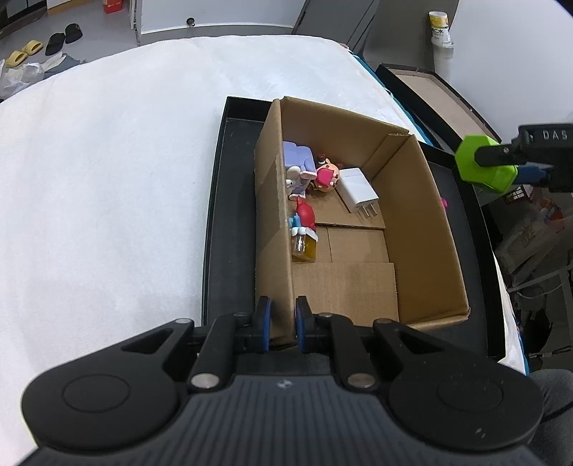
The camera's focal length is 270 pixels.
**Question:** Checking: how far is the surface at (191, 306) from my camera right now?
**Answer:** About 217 millimeters.

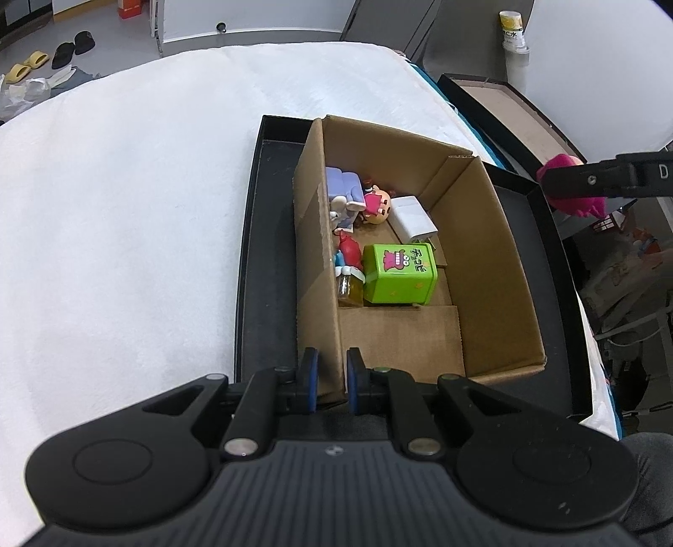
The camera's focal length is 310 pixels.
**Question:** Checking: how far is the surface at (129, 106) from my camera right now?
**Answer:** About 287 millimeters.

